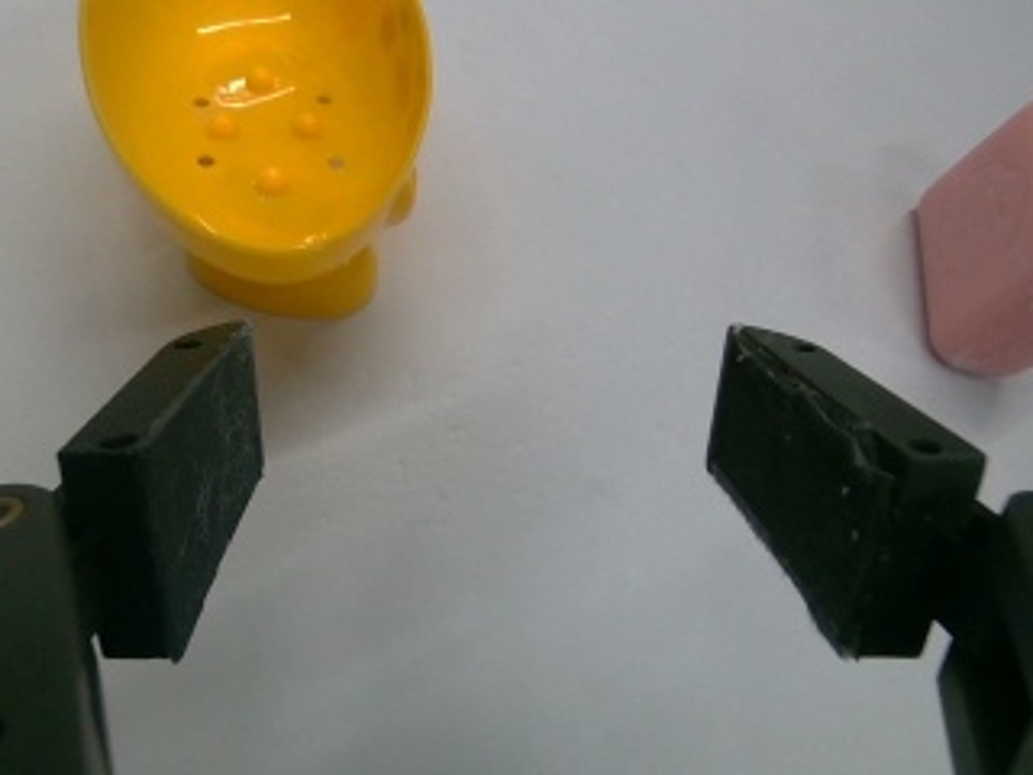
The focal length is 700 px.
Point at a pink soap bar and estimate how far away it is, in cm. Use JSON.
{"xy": [1024, 208], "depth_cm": 19.9}
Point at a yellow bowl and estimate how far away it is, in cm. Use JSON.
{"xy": [259, 95], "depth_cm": 18.6}
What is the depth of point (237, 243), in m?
0.133
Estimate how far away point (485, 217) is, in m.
0.213
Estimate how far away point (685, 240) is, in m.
0.224
